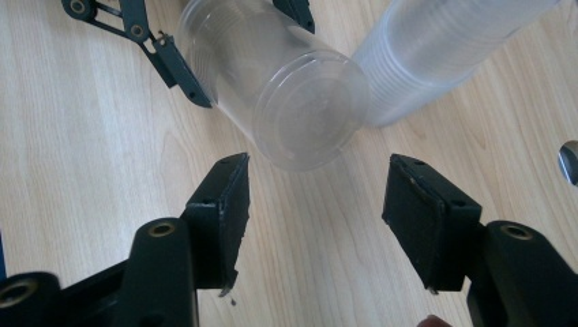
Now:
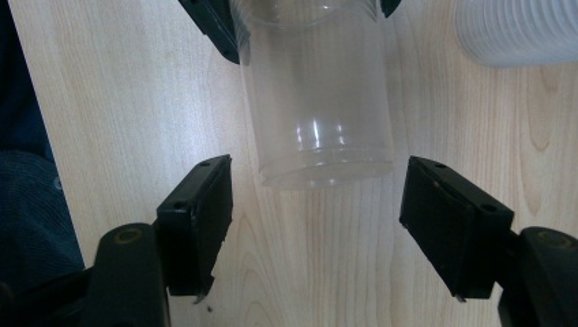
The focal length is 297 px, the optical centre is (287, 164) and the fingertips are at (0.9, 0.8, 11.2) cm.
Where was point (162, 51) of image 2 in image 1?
[121, 153]
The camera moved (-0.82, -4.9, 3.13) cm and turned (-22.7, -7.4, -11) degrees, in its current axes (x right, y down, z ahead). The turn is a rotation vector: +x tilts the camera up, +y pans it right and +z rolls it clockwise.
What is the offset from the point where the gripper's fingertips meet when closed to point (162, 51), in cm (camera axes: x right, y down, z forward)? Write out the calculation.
In image 1: (121, 153)
Lens distortion: small
With the camera's turn undone = (121, 153) rotated by (22.7, 7.4, 11) degrees = (169, 1)
Parallax in y = 1 - 51 = -50 px
Pixels from centre = 1 - 164 = -163 px
Depth = (focal length * move down - pixels from centre * move ahead) / parallax = (297 * (-4.9) - (-163) * 3.13) / (-50) = (-1455.3 - (-510.19)) / (-50) = -945.11 / (-50) = 18.9 cm
Right of the camera = (x - centre x) * depth / focal length = (162 - 287) * 18.9 / 297 = -8.0 cm
Down from the camera = (y - centre y) * depth / focal length = (51 - 164) * 18.9 / 297 = -7.2 cm
From the fingertips = (right, down, depth) - fingertips = (-8.0, -7.2, 18.9) - (0.9, 0.8, 11.2) = (-8.9, -8.0, 7.7) cm
Would the fingertips close on that exact spot? no
